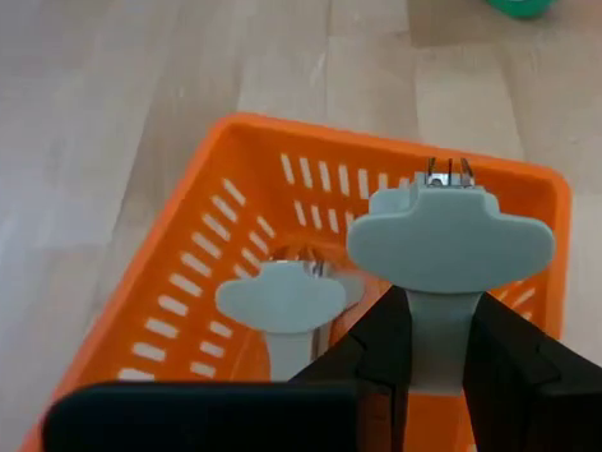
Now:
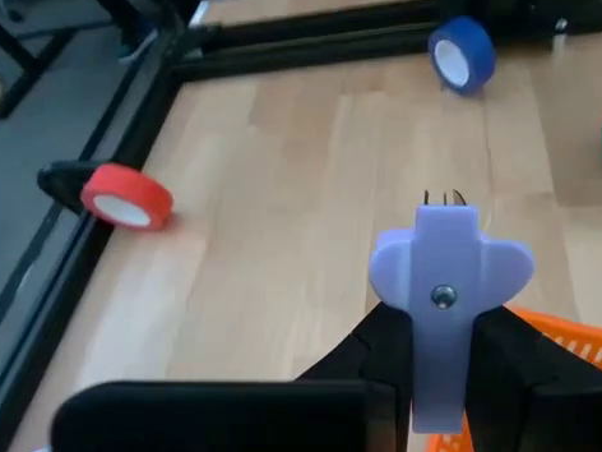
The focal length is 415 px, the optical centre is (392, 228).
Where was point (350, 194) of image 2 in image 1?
[135, 43]
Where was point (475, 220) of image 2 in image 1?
moved
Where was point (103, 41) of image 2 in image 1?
out of view
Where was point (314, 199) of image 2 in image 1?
[82, 51]
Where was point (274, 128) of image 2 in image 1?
out of view
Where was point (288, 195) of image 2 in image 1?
[45, 47]
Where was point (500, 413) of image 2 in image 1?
on the gripper
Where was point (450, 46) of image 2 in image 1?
out of view
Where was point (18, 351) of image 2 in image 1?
out of view
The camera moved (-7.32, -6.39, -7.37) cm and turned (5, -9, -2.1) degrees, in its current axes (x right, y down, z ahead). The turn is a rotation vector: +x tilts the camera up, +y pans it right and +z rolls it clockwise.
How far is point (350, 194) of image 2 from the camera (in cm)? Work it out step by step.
Same point in image 1: (135, 43)
Lens distortion: small
Corrected for the turn = (135, 43) rotated by (-5, 9, 2.1) degrees = (230, 90)
Parallax in x = 230 - 350 = -120 px
Pixels from centre = 230 - 392 = -162 px
Depth = (focal length * move right - pixels from centre * move ahead) / parallax = (415 * (-7.32) - (-162) * (-7.37)) / (-120) = (-3037.8 - 1193.94) / (-120) = -4231.74 / (-120) = 35.3 cm
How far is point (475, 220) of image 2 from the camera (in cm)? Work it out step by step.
Same point in image 1: it moved, so can't triangulate
Depth by eye: about 8.4 cm
